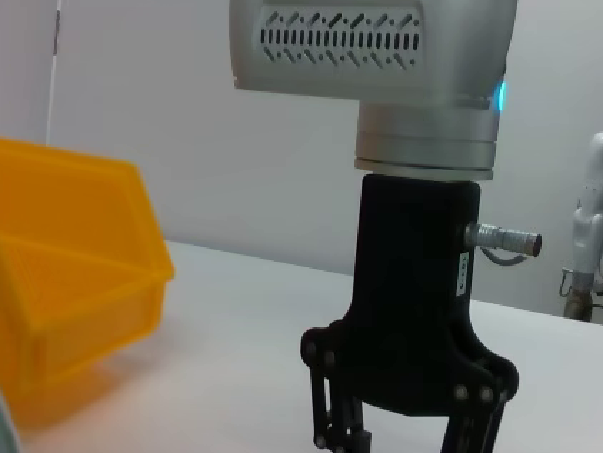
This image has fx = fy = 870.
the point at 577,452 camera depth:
50 centimetres
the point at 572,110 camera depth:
244 centimetres
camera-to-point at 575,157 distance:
246 centimetres
